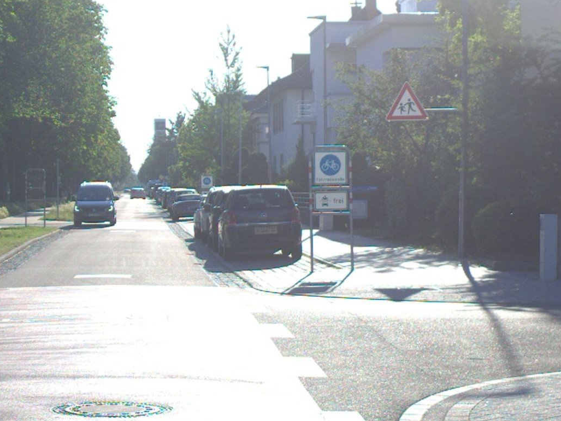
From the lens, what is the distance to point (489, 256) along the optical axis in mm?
37236

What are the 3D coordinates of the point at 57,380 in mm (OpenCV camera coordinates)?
(-1787, 1352, 14909)

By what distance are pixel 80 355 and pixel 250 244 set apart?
23859 mm

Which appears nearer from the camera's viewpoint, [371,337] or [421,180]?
[371,337]

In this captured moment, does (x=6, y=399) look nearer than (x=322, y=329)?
Yes

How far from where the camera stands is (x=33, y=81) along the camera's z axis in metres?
68.8

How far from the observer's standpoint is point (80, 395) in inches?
555

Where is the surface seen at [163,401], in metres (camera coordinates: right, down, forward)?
(-0.85, 1.37, 13.50)

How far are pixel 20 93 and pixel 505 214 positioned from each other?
36.4 m

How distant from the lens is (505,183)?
1389 inches

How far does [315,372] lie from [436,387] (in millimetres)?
1247

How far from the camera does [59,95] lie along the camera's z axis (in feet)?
229

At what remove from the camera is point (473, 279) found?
31212mm

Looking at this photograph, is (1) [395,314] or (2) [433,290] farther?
(2) [433,290]

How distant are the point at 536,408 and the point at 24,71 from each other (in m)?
57.0

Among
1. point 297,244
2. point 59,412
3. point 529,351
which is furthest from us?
point 297,244

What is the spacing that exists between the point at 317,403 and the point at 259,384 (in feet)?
4.26

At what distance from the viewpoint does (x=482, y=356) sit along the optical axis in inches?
693

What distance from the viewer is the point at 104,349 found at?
17.4 metres

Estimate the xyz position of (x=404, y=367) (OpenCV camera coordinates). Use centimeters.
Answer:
(108, 136, 1640)

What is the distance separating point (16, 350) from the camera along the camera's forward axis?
17450mm

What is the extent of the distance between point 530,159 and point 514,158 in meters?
0.70

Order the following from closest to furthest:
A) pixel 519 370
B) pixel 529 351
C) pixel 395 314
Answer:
pixel 519 370 < pixel 529 351 < pixel 395 314
